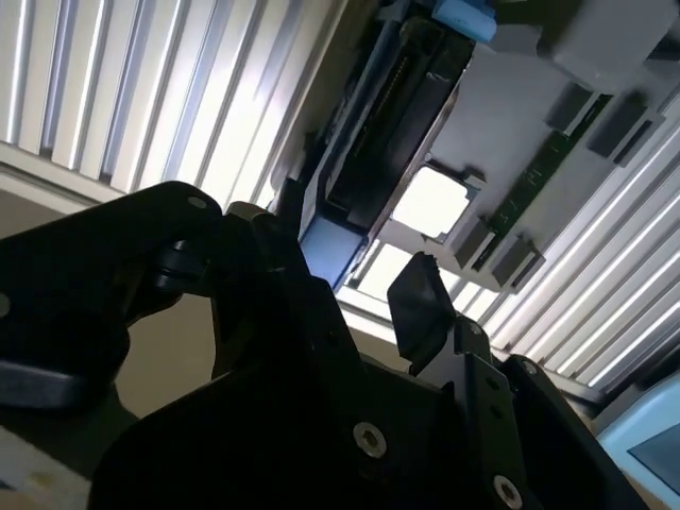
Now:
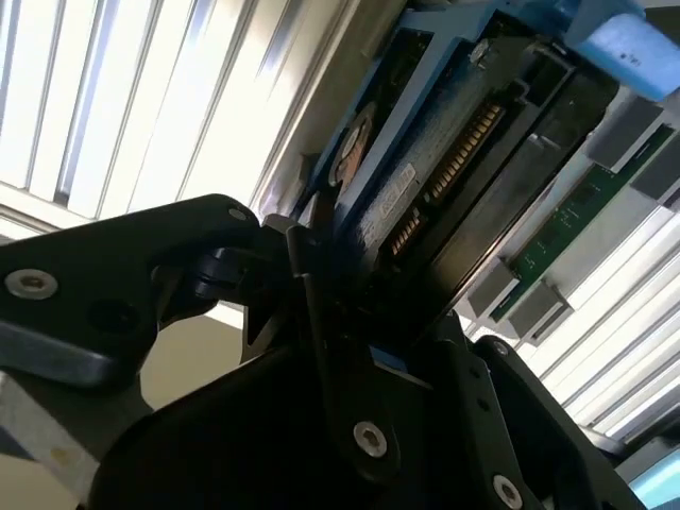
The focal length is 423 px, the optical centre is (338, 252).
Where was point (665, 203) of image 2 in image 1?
[615, 160]
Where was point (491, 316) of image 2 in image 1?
[473, 267]
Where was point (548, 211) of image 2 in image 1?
[519, 174]
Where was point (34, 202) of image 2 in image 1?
[85, 184]
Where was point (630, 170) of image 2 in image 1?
[580, 131]
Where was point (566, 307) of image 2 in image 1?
[539, 257]
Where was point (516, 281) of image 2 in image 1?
[493, 234]
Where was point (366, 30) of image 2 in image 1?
[352, 26]
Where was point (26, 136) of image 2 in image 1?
[79, 129]
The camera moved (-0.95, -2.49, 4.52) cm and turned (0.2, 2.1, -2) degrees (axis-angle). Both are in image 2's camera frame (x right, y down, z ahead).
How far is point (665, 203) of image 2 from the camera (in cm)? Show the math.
Same point in image 1: (615, 160)
Lens distortion: small
Without the rotation = (615, 160) rotated by (-0.2, -2.1, 2) degrees = (596, 173)
Disparity in x = 596 - 665 = -69 px
Pixels from centre = 596 - 338 = 258 px
Depth = (focal length * move right - pixels from centre * move ahead) / disparity = (423 * (-0.95) - 258 * 4.52) / (-69) = (-401.85 - 1166.16) / (-69) = -1568.01 / (-69) = 22.7 cm
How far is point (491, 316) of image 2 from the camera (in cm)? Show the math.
Same point in image 1: (473, 267)
Lens distortion: small
Without the rotation = (473, 267) rotated by (-0.2, -2.1, 2) degrees = (456, 273)
Disparity in y = 273 - 316 = -43 px
Pixels from centre = 273 - 252 = 21 px
Depth = (focal length * move down - pixels from centre * move ahead) / disparity = (423 * (-2.49) - 21 * 4.52) / (-43) = (-1053.27 - 94.92) / (-43) = -1148.19 / (-43) = 26.7 cm
